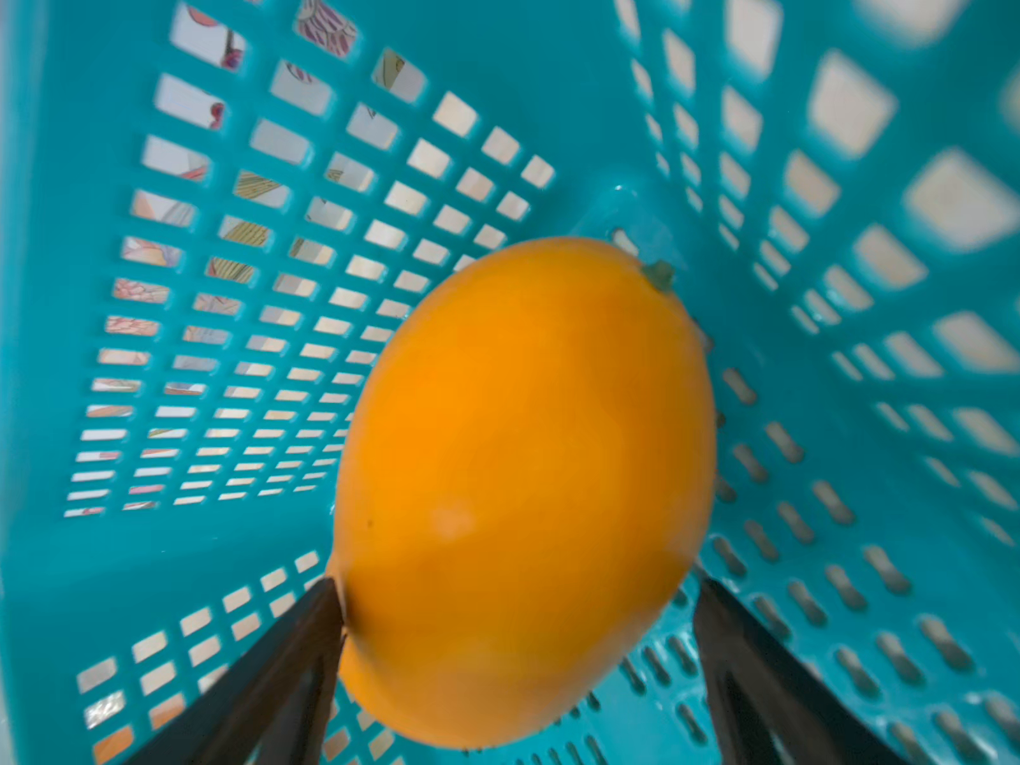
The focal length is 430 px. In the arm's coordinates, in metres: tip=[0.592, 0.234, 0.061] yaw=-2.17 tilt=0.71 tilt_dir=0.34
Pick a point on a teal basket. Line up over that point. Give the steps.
Teal basket: pixel (940, 546)
Spot straight below the gripper: (527, 610)
Offset right in the image ≈ 0.072 m
Offset up in the image ≈ 0.019 m
Image right, in the arm's axes = (cos(yaw), sin(yaw)) = (cos(-2.17), sin(-2.17)) = (-0.564, -0.826)
Image up, in the arm's axes = (-sin(yaw), cos(yaw)) = (0.826, -0.564)
Move = offset right · image right + offset up · image up = 0.072 · (-0.564, -0.826) + 0.019 · (0.826, -0.564) = (-0.025, -0.070) m
Target = tip + move = (0.592, 0.234) + (-0.025, -0.070) = (0.567, 0.164) m
Distance to move = √((-0.025)² + (-0.070)²) = 0.074 m
Already lined up (within 0.02 m)? 0.074 ≥ 0.02, so no
